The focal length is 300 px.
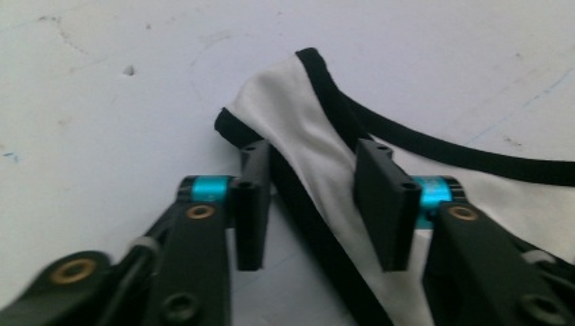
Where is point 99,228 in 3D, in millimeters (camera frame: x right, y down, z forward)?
(-67, 24, 105)

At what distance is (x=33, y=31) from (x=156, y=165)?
0.12m

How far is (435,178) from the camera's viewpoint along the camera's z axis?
0.08m

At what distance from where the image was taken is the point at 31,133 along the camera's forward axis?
0.12m

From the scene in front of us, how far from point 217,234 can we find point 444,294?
52 millimetres

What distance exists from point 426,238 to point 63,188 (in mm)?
132

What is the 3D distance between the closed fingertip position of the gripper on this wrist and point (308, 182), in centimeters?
1.6

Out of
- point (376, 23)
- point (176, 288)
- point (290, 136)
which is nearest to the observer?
point (176, 288)

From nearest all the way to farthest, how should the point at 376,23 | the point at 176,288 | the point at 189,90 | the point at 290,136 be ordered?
the point at 176,288, the point at 290,136, the point at 189,90, the point at 376,23

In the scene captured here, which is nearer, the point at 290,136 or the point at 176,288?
the point at 176,288

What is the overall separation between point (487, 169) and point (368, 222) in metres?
0.06

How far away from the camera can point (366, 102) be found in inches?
5.25

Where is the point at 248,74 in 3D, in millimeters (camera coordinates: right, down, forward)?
(-19, -43, 142)

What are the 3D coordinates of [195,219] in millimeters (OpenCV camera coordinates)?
(-20, 12, 64)

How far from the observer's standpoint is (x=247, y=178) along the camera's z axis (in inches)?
2.95

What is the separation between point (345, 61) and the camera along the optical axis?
146 millimetres

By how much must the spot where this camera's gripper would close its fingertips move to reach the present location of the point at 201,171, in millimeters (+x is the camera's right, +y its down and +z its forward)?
(-44, -4, 2)

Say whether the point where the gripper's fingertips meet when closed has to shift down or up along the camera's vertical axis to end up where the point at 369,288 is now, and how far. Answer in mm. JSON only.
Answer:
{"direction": "down", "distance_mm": 33}

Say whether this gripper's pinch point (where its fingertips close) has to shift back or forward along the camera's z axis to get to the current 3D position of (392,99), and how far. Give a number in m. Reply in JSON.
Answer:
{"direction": "forward", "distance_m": 0.021}

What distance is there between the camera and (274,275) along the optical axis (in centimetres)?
9.8

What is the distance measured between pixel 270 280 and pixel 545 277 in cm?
7.1

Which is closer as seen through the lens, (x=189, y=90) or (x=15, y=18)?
(x=189, y=90)

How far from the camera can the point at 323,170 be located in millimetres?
97

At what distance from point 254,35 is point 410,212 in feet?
0.41

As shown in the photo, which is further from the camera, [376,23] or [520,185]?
[376,23]

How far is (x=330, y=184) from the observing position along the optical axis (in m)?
0.10

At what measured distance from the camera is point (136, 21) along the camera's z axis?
0.16 m
